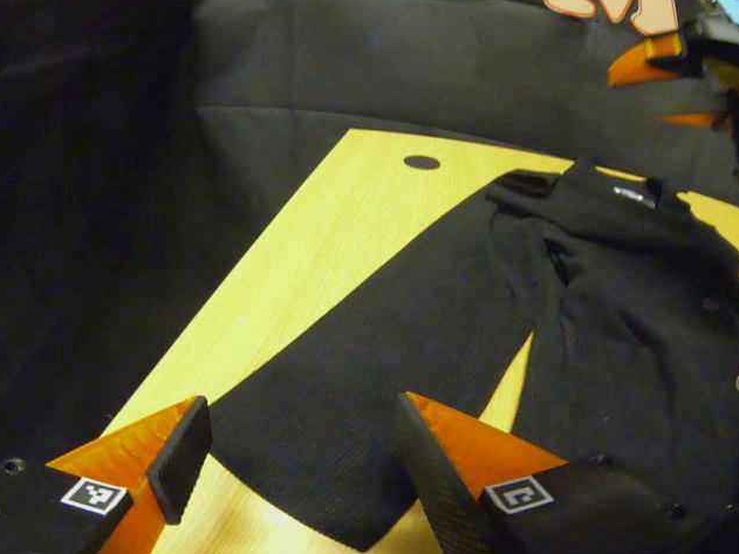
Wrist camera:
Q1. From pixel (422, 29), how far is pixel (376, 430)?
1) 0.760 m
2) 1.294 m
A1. 1) 0.760 m

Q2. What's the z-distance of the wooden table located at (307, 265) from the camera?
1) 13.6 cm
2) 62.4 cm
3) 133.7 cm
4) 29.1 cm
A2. 4) 29.1 cm

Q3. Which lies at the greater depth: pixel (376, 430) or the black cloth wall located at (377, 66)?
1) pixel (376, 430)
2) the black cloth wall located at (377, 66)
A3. 2) the black cloth wall located at (377, 66)

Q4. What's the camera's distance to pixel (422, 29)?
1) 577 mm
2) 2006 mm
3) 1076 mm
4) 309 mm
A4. 1) 577 mm

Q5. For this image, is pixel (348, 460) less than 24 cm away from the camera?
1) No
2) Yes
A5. 2) Yes

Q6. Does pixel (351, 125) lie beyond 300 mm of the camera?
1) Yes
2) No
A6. 1) Yes

